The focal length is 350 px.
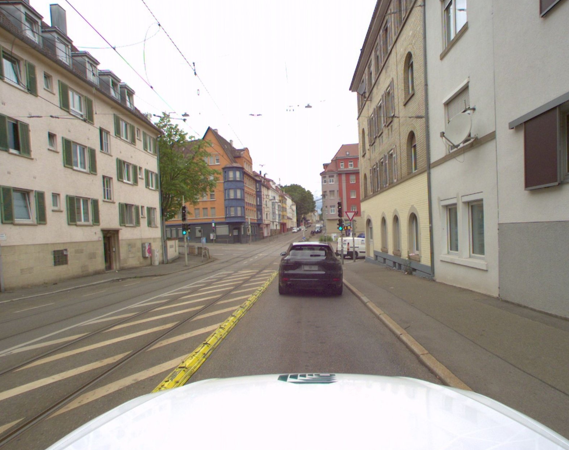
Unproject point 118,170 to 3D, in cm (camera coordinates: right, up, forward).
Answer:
(-1081, 351, 2385)

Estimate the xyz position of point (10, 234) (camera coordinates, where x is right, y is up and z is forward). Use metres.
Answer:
(-11.24, -0.40, 15.11)

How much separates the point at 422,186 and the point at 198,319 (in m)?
9.37

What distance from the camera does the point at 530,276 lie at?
6402 mm

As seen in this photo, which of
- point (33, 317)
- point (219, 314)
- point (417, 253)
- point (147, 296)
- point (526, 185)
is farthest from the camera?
point (417, 253)

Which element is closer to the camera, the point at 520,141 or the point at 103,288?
the point at 520,141

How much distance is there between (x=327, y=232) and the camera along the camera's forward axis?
257ft

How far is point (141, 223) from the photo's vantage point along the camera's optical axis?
2682 centimetres

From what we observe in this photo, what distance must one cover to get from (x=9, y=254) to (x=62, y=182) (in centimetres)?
484

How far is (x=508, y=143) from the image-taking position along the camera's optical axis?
23.2ft

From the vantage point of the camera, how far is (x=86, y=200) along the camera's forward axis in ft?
67.7

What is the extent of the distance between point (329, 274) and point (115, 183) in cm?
1864

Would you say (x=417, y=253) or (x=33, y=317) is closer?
(x=33, y=317)

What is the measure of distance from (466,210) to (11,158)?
17633 mm

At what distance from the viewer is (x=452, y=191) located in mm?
10176

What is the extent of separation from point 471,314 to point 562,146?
3317 mm

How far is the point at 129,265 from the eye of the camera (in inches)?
971

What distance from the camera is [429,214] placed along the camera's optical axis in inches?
464

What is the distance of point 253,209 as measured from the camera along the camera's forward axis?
80.5 m

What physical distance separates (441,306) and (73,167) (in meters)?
19.6

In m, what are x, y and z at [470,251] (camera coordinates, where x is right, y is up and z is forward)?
(5.19, -0.72, 9.51)

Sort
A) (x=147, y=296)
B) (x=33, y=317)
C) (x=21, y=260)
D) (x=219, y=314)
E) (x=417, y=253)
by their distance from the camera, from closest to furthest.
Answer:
(x=219, y=314)
(x=33, y=317)
(x=147, y=296)
(x=417, y=253)
(x=21, y=260)

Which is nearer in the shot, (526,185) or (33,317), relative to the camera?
(526,185)
